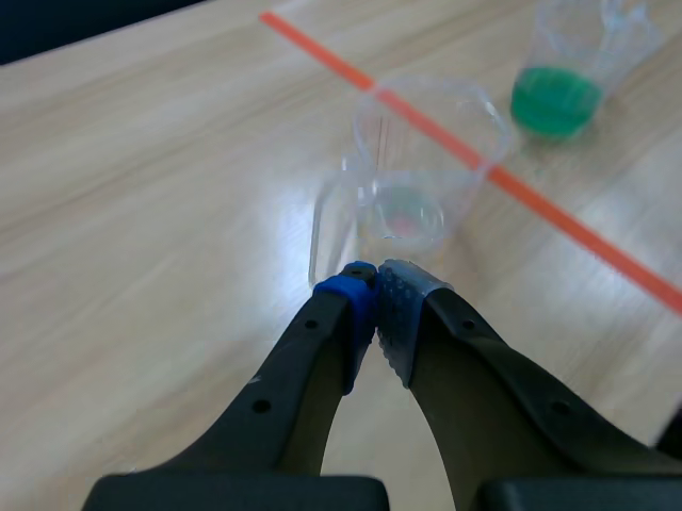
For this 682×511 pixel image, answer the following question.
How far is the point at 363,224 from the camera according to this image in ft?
1.032

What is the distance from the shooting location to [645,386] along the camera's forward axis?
0.255 meters

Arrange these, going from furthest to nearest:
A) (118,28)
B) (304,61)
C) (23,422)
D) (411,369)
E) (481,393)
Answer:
(118,28), (304,61), (23,422), (411,369), (481,393)

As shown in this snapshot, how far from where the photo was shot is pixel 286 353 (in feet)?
0.260

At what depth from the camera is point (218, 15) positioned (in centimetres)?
47.3

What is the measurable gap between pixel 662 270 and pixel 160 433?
0.353 metres

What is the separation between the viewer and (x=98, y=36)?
43.8 centimetres

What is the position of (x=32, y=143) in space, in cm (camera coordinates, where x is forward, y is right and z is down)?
(34.6, -26.1, -10.1)

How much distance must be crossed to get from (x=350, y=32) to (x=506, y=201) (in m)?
0.279

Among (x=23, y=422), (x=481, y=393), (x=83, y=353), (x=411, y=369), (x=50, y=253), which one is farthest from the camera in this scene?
(x=50, y=253)

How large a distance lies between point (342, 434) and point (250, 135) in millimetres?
259

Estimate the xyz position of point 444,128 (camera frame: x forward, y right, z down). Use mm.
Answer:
(381, 91, -124)

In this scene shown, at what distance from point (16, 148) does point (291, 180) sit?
0.230 m

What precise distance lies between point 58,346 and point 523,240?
0.321 meters

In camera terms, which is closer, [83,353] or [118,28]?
[83,353]

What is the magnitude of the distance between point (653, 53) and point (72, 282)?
0.620m

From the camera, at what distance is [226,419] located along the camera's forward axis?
6.3 centimetres

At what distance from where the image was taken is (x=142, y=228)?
30.3 centimetres

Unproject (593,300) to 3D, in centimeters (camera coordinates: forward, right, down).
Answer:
(28.8, 17.2, 2.5)

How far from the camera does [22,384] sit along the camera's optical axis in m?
0.237

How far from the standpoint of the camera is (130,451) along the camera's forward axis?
8.68 inches

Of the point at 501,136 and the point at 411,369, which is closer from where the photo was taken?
the point at 411,369

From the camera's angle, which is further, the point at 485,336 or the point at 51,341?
the point at 51,341
